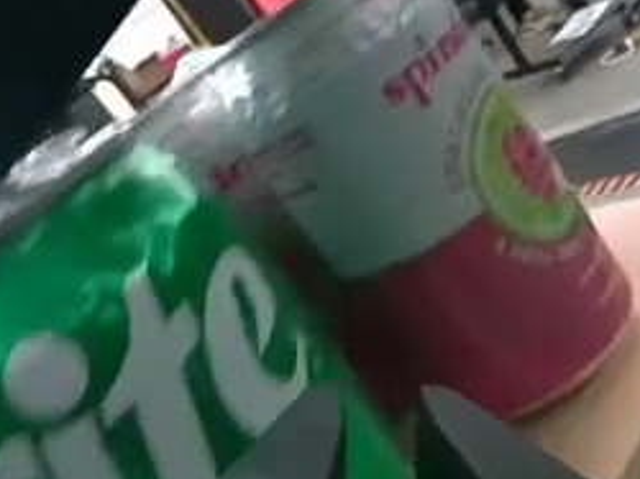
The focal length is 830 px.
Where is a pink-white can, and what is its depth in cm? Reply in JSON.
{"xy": [367, 149], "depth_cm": 19.0}
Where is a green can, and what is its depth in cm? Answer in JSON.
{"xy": [88, 352], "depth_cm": 11.9}
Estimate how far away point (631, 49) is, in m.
3.773
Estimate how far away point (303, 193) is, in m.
0.201
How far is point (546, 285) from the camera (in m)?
0.204
